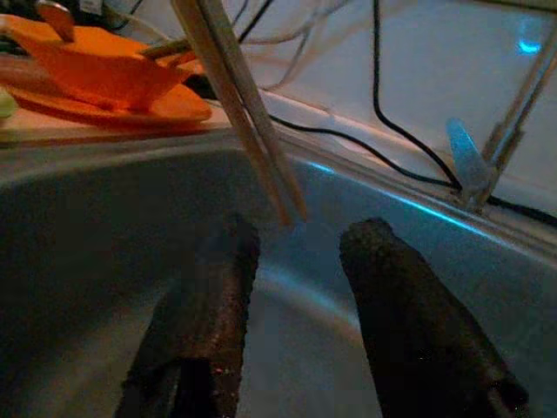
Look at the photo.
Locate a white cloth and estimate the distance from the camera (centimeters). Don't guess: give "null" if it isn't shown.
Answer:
null
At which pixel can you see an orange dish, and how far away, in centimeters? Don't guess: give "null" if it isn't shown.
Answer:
(104, 73), 31.2 centimetres
